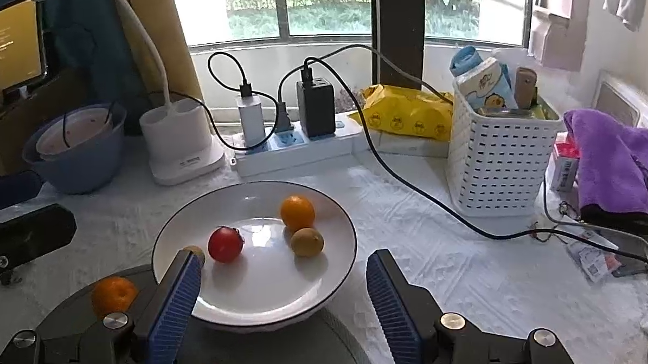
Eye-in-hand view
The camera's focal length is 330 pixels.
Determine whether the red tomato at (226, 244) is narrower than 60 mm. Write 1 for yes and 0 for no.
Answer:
1
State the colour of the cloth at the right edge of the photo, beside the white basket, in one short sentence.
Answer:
The cloth is purple.
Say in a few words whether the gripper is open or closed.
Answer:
The gripper is open.
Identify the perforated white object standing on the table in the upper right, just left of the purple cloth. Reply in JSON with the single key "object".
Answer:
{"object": "basket"}
